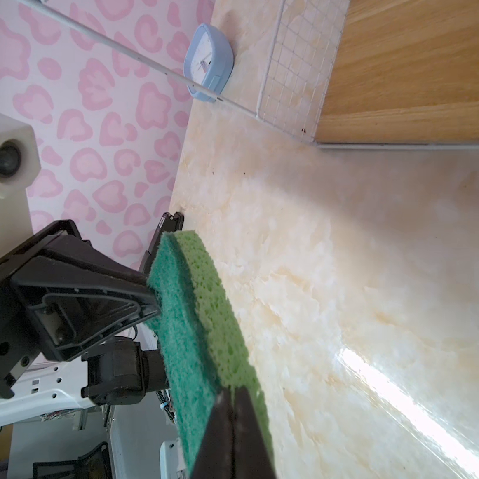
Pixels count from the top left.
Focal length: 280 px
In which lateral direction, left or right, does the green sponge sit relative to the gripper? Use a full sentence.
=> Aligning the TCP with the green sponge requires a shift to the left.
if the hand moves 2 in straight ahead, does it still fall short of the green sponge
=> nope
